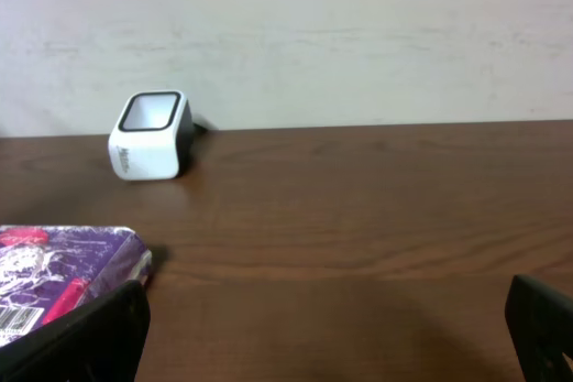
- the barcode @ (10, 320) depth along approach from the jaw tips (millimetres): 94
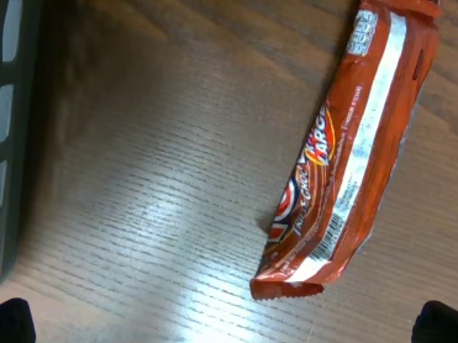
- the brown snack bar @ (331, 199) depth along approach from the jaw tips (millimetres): 108
